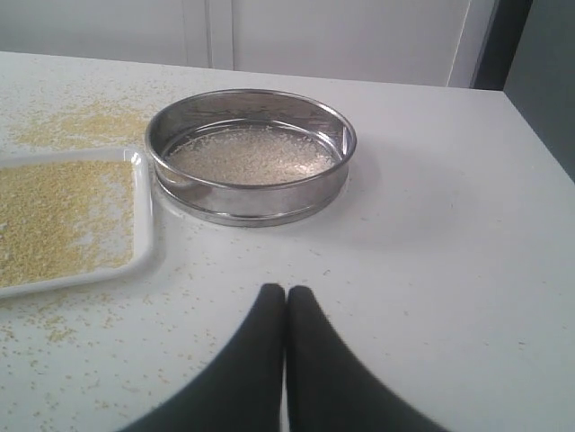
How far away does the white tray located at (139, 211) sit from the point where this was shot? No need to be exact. It's about 16 in away.
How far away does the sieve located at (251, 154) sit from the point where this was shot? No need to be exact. It's about 20 in away.
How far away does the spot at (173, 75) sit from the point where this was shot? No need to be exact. It's about 27 in away.
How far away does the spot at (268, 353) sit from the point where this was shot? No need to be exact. It's about 3 in away.
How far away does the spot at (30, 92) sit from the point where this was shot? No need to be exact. It's about 24 in away.
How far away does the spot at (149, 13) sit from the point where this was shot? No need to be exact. It's about 39 in away.
